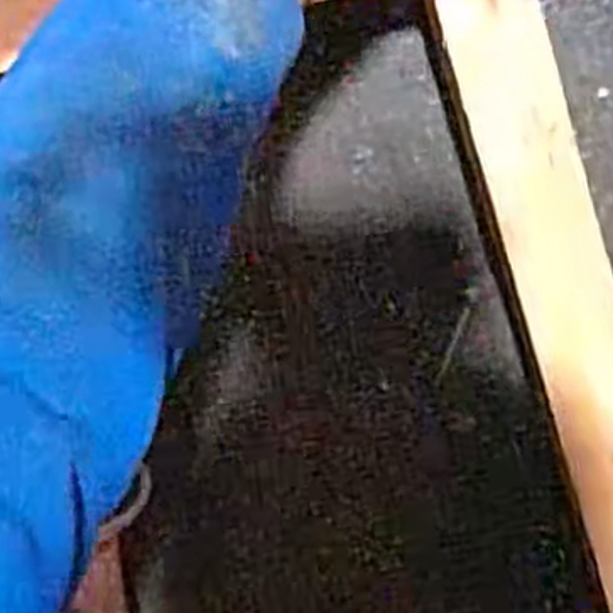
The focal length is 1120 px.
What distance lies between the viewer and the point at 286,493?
1.808 feet

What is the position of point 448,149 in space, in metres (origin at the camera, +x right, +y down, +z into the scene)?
(0.070, -0.077, 0.545)

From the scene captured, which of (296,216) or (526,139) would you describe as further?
(296,216)

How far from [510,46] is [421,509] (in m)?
0.227

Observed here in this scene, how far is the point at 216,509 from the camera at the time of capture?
542mm

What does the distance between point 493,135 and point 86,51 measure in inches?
11.58

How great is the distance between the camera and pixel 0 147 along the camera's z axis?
0.214 metres

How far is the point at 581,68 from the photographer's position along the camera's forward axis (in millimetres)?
531

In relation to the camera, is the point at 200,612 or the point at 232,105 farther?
the point at 200,612

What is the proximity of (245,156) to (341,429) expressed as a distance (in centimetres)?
33.7

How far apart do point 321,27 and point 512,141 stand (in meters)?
0.115

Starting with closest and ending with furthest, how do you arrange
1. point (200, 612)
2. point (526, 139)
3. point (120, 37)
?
1. point (120, 37)
2. point (526, 139)
3. point (200, 612)

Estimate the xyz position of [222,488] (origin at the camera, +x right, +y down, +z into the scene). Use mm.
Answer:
(-40, 86, 544)

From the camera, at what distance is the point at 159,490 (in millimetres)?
538

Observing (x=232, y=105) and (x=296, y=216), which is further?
(x=296, y=216)

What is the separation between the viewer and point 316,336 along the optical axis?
55.3 centimetres

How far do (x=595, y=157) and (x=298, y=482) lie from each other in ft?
0.700

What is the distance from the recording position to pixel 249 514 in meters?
0.546

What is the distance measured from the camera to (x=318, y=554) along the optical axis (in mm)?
548

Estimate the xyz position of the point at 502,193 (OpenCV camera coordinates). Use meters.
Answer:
(0.086, -0.049, 0.487)

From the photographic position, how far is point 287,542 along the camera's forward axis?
54.7 centimetres

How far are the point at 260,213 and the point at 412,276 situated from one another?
0.081 m

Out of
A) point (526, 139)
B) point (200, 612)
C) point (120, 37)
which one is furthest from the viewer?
point (200, 612)
